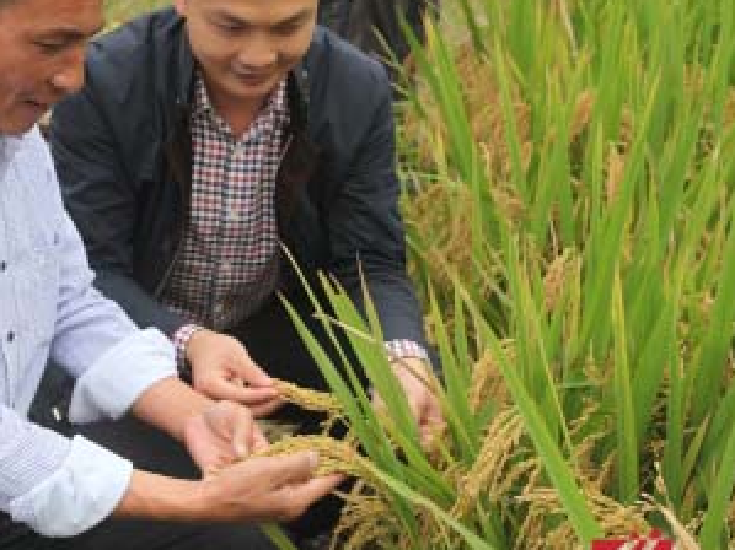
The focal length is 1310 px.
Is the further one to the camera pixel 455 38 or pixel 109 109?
pixel 455 38

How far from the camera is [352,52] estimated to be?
204 cm

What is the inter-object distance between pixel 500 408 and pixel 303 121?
697 mm

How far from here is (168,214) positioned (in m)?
2.02

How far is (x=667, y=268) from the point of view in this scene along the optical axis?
153cm

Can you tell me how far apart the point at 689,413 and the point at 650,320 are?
0.11 m

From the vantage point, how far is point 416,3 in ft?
12.3

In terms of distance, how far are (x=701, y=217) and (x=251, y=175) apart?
681 mm

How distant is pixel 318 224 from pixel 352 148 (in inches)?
5.6

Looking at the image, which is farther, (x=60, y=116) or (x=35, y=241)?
(x=60, y=116)

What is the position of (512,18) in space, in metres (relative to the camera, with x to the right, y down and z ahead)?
(0.29, -0.53, 2.73)

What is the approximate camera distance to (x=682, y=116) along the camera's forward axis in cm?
207

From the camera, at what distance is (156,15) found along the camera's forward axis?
1990mm

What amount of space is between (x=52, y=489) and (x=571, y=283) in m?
0.62

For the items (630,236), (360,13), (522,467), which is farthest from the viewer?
(360,13)

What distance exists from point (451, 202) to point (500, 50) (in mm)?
397

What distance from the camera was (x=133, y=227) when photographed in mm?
2037

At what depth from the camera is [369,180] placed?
205 cm

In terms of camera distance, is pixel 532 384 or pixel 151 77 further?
pixel 151 77

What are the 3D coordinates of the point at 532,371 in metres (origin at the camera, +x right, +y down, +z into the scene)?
(0.17, 0.10, 1.38)

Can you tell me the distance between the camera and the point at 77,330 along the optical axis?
177 cm

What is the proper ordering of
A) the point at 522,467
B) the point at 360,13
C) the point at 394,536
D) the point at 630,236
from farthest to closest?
the point at 360,13 > the point at 630,236 > the point at 394,536 > the point at 522,467

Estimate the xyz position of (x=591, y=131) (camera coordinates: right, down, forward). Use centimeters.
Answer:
(34, -22, 204)
